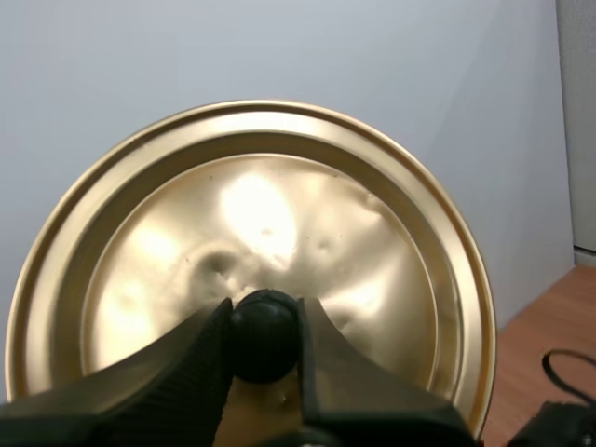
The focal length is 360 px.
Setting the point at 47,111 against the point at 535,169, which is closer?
the point at 47,111

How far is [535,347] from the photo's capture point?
62.5 cm

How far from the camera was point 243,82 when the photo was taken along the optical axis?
0.371 metres

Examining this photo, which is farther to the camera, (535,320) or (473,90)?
(535,320)

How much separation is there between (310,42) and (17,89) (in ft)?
0.904

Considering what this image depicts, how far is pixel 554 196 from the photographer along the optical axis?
0.668 meters

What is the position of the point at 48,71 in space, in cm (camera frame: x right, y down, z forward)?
(-21.1, -12.5, 29.6)

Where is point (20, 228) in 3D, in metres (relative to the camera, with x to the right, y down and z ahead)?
(-0.246, 0.005, 0.310)

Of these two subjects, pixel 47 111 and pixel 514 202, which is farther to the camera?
pixel 514 202

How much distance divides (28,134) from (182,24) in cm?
16.5

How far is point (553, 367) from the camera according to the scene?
0.584 m

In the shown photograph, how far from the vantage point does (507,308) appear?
0.683m

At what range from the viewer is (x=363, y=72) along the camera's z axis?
0.432 m

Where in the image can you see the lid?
[372, 234]

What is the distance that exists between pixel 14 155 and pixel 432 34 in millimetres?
478

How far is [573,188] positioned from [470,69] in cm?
35.8

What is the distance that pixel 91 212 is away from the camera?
0.146 meters

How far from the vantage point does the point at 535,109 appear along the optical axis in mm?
587
